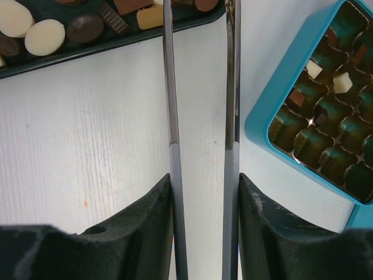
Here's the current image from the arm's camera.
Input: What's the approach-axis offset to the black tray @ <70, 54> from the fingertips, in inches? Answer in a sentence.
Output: Along where the gripper points, the separation between its tips and the black tray @ <70, 54> is 5.7 inches.
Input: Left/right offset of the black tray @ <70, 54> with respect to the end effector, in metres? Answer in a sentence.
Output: Laterally, the black tray @ <70, 54> lies away from the gripper tips by 0.129 metres left.
